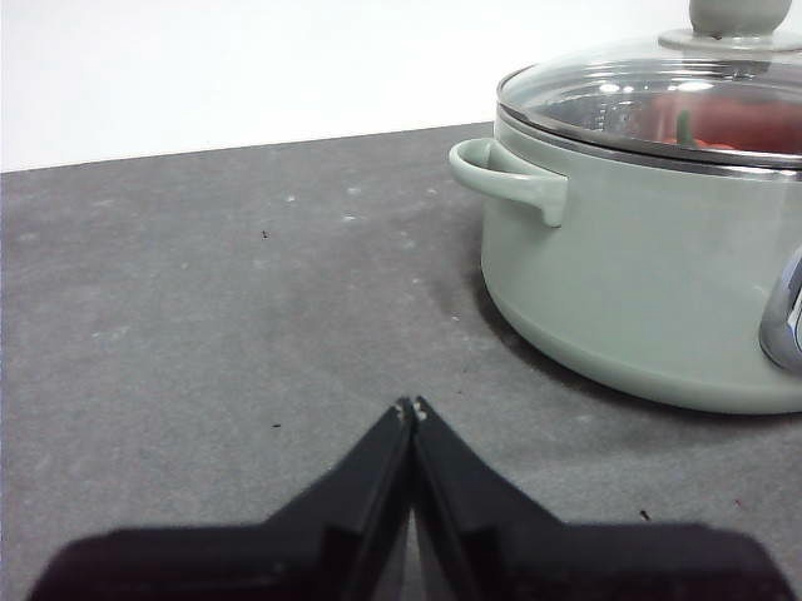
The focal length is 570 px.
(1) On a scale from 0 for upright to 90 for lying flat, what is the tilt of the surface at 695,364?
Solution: About 2 degrees
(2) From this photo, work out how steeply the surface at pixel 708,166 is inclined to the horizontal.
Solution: About 66 degrees
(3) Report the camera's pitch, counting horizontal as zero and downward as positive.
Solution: About 32 degrees
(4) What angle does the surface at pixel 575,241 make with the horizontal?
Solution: About 89 degrees
